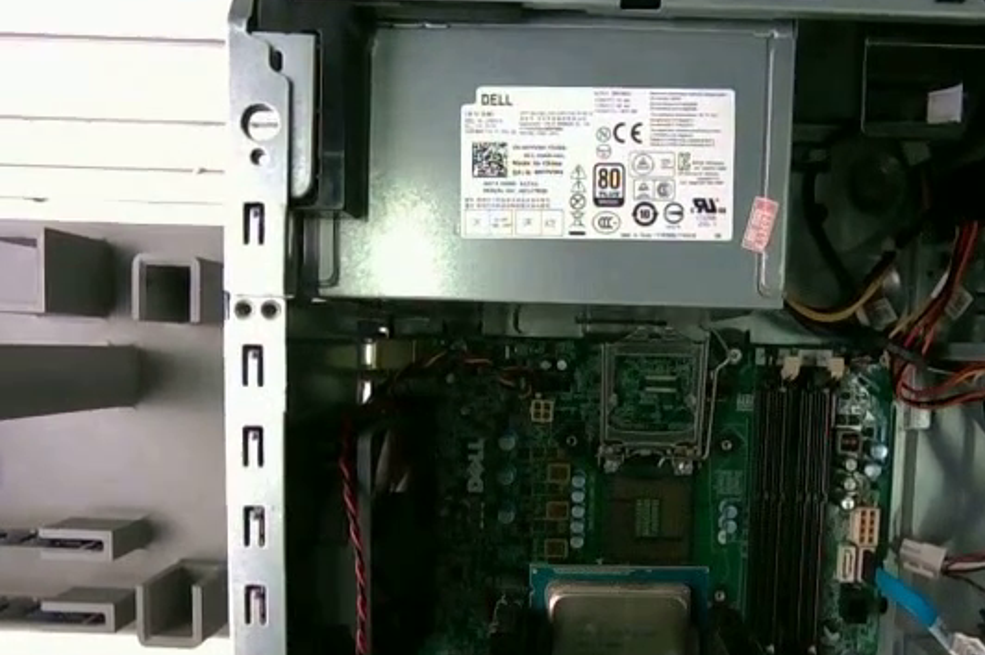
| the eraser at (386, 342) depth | Can't see any eraser |
| pixel of the socket | (660, 396) |
| power supply pixel | (556, 165) |
